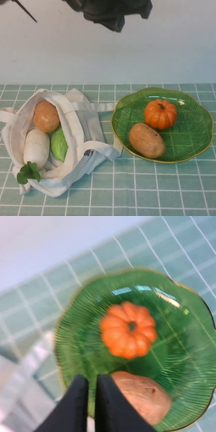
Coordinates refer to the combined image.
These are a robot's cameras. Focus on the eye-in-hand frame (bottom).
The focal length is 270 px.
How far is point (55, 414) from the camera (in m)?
0.083
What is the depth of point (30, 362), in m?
0.414
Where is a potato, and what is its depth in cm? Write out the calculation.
Location: (143, 396)
Endpoints: (124, 371), (164, 416)
Apparent size = sqrt((164 - 124)**2 + (416 - 371)**2) = 60 px
True size ~ 7.9 cm
Distance = focal length * true size / apparent size = 270 * 7.9 / 60 = 35.5 cm
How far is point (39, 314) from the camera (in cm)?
45.0
